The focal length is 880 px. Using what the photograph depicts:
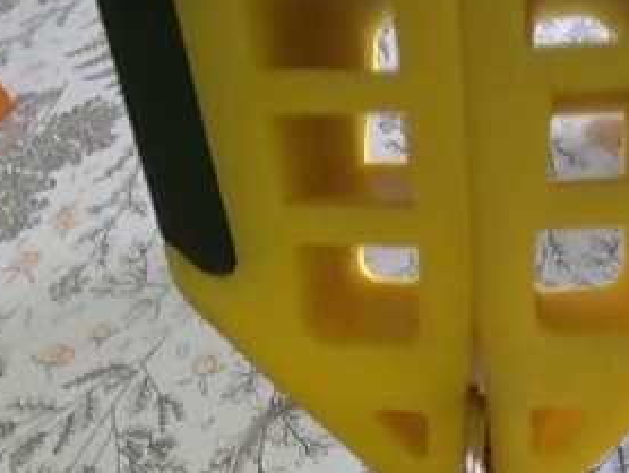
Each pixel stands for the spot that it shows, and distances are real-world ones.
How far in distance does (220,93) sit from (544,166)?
0.025 metres

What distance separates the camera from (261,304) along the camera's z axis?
77mm

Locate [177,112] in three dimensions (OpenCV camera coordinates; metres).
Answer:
(-0.010, -0.009, 0.070)

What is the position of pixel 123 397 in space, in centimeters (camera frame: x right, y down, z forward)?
(-7.1, 6.1, 34.2)

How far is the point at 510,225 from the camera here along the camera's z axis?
0.068 meters

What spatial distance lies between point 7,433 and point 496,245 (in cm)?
31.5

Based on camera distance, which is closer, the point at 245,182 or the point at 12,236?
the point at 245,182

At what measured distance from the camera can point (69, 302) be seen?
392 mm

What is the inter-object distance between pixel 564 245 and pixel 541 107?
278 mm

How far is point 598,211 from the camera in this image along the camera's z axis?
66 mm

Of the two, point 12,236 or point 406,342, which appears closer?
point 406,342

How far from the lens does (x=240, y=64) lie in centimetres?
6.7

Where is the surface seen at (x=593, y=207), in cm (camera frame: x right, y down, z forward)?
(2.2, -0.2, 6.6)

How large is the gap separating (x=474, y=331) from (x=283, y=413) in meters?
0.240

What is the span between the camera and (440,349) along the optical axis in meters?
0.075

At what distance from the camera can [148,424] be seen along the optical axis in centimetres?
32.8

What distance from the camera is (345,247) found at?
80 millimetres

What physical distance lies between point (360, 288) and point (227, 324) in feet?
0.042

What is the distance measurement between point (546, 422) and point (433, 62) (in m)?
0.036

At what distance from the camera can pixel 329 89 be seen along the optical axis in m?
0.067
